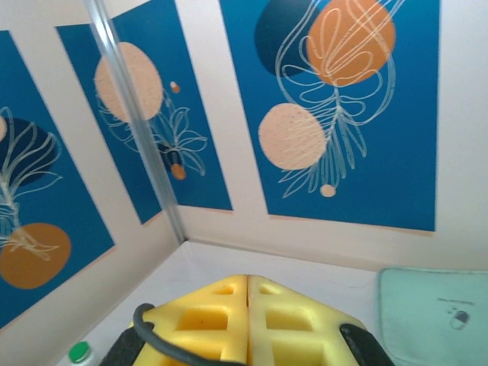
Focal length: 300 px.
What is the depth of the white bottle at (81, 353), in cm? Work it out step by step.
True size ≈ 5.0 cm
Endpoints: (69, 353), (95, 353)
Apparent size = 95 − 69 = 26 px
Distance from the camera = focal length × true size ÷ apparent size = 300 × 5.0 ÷ 26 = 57.7 cm
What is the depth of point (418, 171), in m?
0.605
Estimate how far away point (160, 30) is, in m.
0.777
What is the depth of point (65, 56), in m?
0.786
